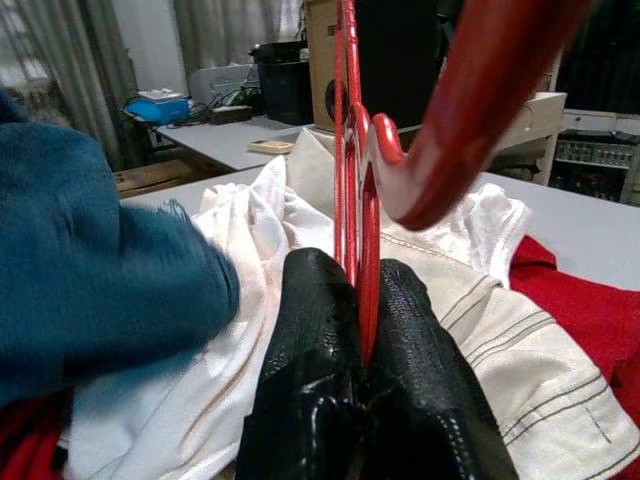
what depth is point (199,315) at
Report lengths in inches. Reply in plain English.
Answer: Looking through the camera, point (199,315) is about 9.0 inches away.
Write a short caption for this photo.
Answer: Gripper holding a red hanger over clothes
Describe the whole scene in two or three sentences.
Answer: A black two-fingered gripper holds a glossy red object, which looks like a clothes hanger, above a pile of white, cream and red fabric on a pale table. A blurry blue sleeve or piece of cloth comes in from the left. Behind are another table with a bright blue item and a black bin-like container, a large box-shaped object, and grey curtains.
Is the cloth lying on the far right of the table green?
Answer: No, it's red.
Say whether the point @ (470,111) is located less than 4 inches from the camera that shot this.
Answer: Yes.
